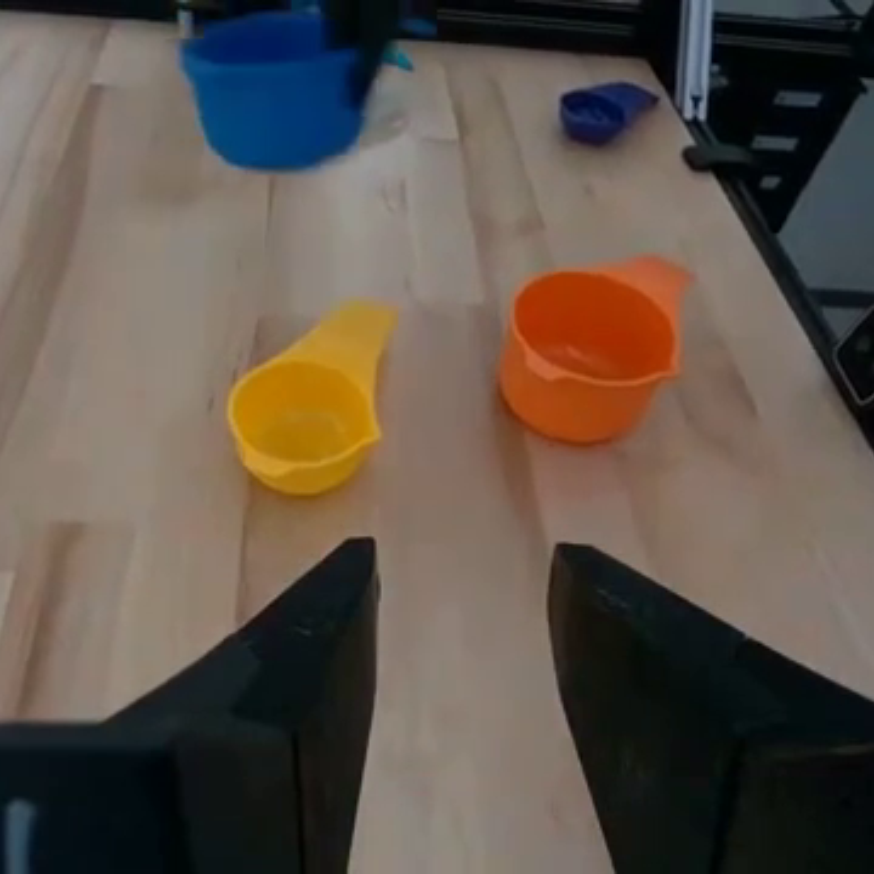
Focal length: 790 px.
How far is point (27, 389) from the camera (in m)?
0.392
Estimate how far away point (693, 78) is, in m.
0.657
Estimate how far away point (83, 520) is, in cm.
34.7
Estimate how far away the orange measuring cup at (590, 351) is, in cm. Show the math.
Physical size ≈ 9.6 cm
Edges: (578, 443), (602, 265)
Apparent size = √((602 - 578)² + (443 - 265)²) = 180 px
Distance = focal length × physical size / apparent size = 790 × 9.6 / 180 = 42.1 cm
